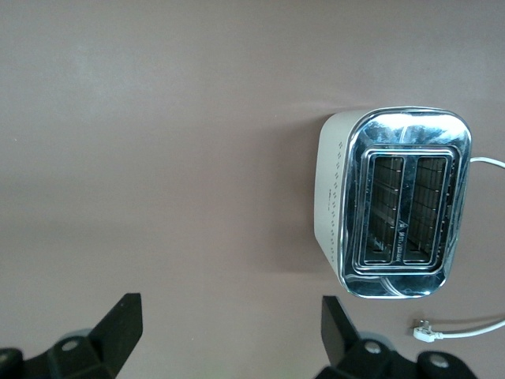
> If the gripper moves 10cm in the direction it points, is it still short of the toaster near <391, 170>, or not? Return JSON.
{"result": true}
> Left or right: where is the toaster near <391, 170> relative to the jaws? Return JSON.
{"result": "right"}
